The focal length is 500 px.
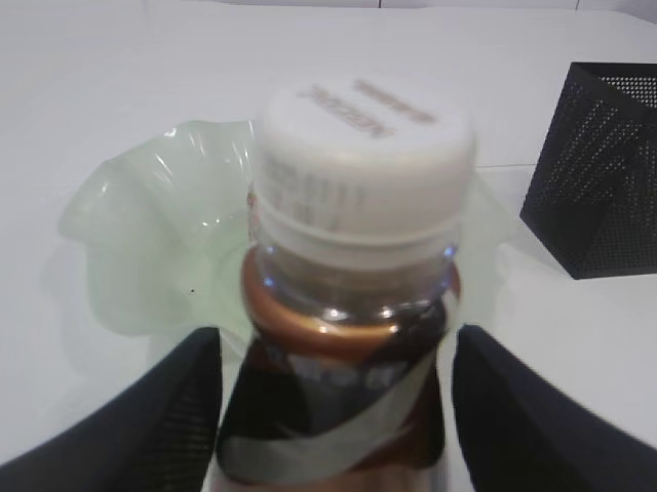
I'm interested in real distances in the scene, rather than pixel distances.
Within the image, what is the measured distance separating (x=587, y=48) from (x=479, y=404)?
79.0 centimetres

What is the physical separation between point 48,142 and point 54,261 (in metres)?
0.162

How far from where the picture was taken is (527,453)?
82 millimetres

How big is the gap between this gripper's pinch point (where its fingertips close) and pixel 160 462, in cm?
5.0

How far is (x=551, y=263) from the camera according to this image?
31.5 centimetres

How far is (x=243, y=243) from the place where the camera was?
1.008ft

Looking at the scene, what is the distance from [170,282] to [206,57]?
1.357 ft

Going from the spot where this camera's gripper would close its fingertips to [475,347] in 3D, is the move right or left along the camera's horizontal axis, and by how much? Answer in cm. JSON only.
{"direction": "right", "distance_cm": 2.8}

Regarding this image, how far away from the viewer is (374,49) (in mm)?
681

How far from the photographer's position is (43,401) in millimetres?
215

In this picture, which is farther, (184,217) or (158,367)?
(184,217)

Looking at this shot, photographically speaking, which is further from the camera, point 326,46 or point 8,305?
point 326,46

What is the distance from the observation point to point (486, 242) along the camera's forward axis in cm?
24.8

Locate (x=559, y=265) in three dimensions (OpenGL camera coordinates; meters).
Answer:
(0.142, -0.022, -0.314)

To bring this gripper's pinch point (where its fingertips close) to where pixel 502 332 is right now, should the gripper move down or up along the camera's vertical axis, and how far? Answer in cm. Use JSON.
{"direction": "down", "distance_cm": 2.2}

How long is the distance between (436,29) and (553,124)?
21.38 inches

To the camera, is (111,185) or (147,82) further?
(147,82)

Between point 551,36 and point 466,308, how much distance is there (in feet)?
2.236

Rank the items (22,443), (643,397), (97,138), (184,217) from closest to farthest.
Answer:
(22,443)
(643,397)
(184,217)
(97,138)

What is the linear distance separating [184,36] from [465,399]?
0.669 m

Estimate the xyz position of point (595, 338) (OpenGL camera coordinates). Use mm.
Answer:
(138, -57, -264)

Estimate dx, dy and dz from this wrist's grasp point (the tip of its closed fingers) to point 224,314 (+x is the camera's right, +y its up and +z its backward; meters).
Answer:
(-0.057, -0.012, -0.141)

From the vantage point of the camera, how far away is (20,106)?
1.510 feet

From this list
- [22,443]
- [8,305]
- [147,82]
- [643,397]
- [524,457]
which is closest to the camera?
[524,457]

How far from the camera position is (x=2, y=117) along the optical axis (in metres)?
0.441

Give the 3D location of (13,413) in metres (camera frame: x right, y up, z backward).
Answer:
(-0.130, -0.076, -0.210)

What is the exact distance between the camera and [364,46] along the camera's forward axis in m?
0.692
